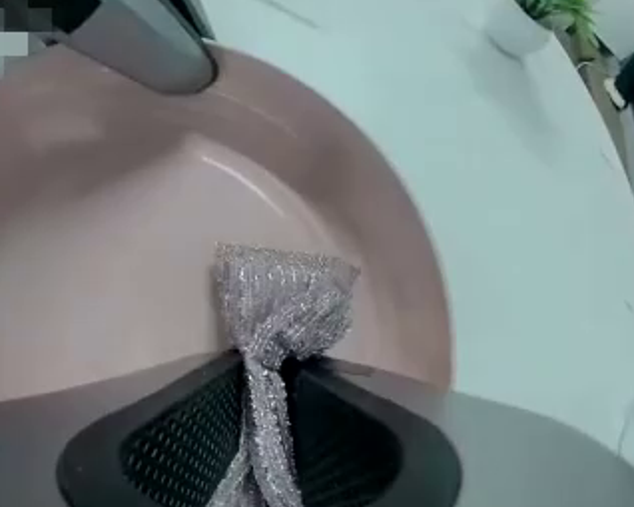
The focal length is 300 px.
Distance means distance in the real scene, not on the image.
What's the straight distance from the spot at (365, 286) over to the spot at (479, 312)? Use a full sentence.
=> Between the spot at (365, 286) and the spot at (479, 312), the distance is 7.4 cm.
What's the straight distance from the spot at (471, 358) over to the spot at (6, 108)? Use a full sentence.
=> Between the spot at (471, 358) and the spot at (6, 108), the distance is 25.8 cm.
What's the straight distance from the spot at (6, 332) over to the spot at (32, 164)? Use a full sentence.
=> Between the spot at (6, 332) and the spot at (32, 164), the distance is 7.8 cm.
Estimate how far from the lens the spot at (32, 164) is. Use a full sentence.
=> From the look of it, the spot at (32, 164) is 9.6 cm from the camera.
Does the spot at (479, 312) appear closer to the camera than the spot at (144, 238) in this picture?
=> no
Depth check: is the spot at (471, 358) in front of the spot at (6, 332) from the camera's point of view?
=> no
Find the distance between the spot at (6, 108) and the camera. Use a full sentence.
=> The distance between the camera and the spot at (6, 108) comes out to 8.1 cm.
